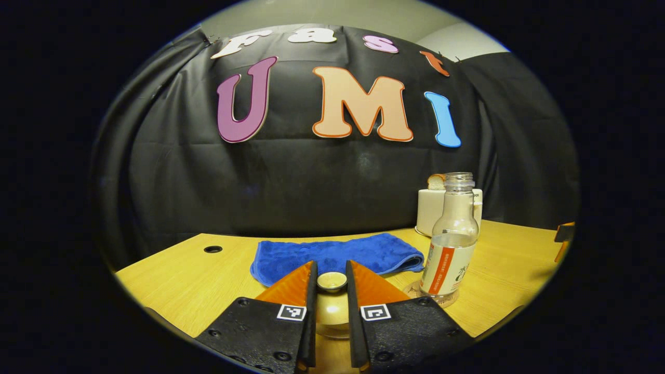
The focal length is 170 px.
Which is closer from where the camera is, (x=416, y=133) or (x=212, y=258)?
(x=212, y=258)

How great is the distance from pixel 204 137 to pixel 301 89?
14.83 inches

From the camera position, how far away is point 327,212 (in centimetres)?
50.4

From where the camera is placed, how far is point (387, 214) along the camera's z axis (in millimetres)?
525

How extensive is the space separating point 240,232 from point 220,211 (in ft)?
0.349

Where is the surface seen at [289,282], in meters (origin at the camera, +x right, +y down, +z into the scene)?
(-0.032, 0.079, 0.106)

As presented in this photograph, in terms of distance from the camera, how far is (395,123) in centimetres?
48.4

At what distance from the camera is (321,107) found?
452mm

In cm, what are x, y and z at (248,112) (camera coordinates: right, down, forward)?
(-25.5, -26.9, 41.0)

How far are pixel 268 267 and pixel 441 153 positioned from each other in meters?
0.671

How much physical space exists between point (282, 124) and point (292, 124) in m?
0.030

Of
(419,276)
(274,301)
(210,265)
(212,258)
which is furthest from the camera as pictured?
(212,258)

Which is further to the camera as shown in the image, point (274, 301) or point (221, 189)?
point (221, 189)

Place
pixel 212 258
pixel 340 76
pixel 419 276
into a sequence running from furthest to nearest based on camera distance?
pixel 340 76, pixel 212 258, pixel 419 276

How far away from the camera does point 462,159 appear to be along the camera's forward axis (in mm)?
522

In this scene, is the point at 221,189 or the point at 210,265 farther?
the point at 221,189

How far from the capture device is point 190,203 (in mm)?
424

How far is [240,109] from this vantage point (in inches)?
16.19

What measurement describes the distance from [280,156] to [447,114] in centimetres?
69.1

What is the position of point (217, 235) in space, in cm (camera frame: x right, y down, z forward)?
(-40.1, 18.0, 46.8)

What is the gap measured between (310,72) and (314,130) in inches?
10.72

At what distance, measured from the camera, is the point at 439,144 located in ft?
1.688

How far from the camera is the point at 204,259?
271 mm
